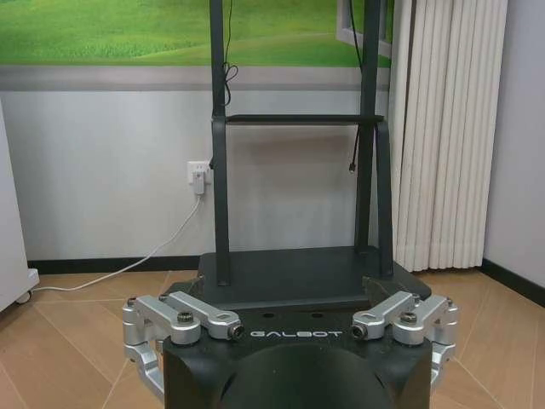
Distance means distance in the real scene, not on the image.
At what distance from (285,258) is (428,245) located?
0.546 metres

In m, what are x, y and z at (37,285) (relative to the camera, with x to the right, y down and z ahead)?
(-0.829, 0.284, 1.192)

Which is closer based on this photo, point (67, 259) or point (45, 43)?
point (45, 43)

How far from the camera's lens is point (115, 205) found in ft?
4.185

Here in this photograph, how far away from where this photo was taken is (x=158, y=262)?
1.329m

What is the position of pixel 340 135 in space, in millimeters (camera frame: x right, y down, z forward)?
(281, -277, 1294)

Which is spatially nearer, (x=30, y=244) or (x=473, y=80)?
(x=473, y=80)

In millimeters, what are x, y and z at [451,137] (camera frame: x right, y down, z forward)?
(654, -248, 1177)

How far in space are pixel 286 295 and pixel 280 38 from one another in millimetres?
896

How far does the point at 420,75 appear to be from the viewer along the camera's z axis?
1.126 metres

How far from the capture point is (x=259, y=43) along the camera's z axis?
119.7 centimetres

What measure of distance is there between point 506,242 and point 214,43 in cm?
123.2

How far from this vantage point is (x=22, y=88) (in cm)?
116.0

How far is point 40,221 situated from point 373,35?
4.552ft

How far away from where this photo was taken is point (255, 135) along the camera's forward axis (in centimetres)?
126.6

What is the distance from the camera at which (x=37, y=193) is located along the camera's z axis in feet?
4.075

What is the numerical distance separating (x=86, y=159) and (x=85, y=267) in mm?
421

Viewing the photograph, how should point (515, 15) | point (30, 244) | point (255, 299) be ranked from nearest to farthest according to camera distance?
1. point (255, 299)
2. point (515, 15)
3. point (30, 244)

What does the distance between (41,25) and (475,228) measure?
171.1 cm

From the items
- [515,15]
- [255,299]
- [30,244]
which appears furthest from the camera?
[30,244]

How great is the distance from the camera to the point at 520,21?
43.38 inches

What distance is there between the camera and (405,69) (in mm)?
1127

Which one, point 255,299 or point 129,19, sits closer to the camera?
point 255,299
